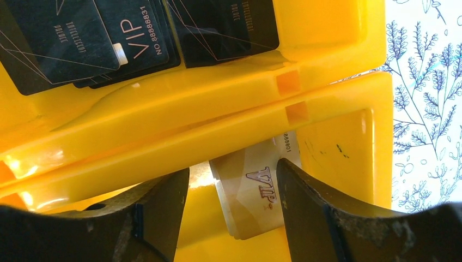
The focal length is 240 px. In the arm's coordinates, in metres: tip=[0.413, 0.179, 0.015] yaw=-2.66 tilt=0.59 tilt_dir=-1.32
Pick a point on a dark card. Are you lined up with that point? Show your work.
Dark card: pixel (56, 48)
Where the gripper would land: (231, 162)
Gap right in the picture ≈ -0.090 m
Gap up in the picture ≈ 0.068 m
Picture right, in the arm's axes = (cos(yaw), sin(yaw)) = (cos(-2.66), sin(-2.66)) = (-0.886, -0.463)
Picture up, in the arm's axes = (-sin(yaw), cos(yaw)) = (0.463, -0.886)
Move = gap right · picture right + gap up · picture up = -0.090 · (-0.886, -0.463) + 0.068 · (0.463, -0.886) = (0.111, -0.019) m
New position = tip + move = (0.413, 0.179) + (0.111, -0.019) = (0.524, 0.160) m
Distance to move = √(0.111² + (-0.019)²) = 0.113 m
Lined up (within 0.02 m)? 0.113 ≥ 0.02, so no
